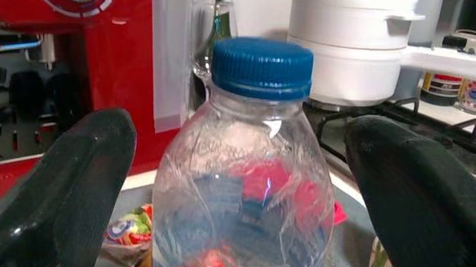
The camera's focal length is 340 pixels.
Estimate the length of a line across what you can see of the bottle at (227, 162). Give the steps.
Actual size ≈ 5.7 cm
Endpoints: (161, 162), (324, 162)
Size in pixels = 324 - 161 = 163 px
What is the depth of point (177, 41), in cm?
39.0
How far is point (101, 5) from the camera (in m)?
0.324
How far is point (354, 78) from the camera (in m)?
0.489
